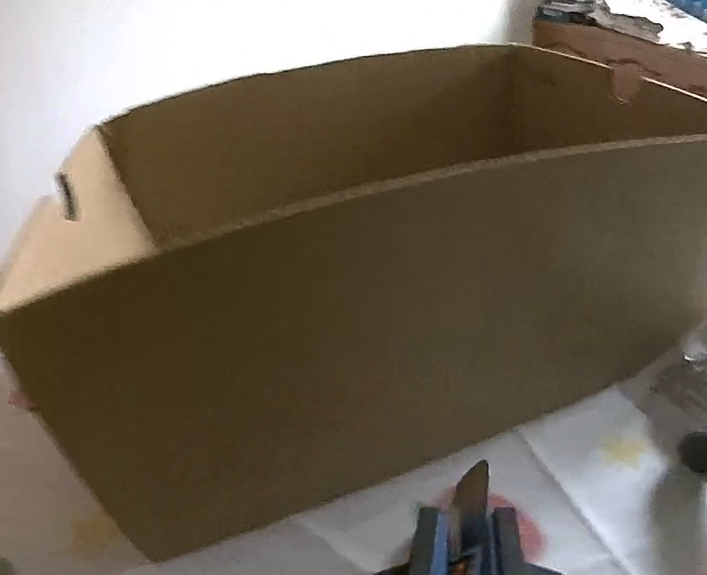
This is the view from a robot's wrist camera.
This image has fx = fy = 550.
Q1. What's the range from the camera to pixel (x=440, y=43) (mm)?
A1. Somewhere near 1933 millimetres.

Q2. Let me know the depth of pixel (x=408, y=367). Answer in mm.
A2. Roughly 182 millimetres.

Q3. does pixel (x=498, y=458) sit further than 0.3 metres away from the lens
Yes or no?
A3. no

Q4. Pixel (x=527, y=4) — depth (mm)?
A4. It's 1924 millimetres away.

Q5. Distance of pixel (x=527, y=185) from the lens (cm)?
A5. It's about 15.8 centimetres away.

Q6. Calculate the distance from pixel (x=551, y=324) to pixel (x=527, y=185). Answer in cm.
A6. Somewhere around 6.3 centimetres.

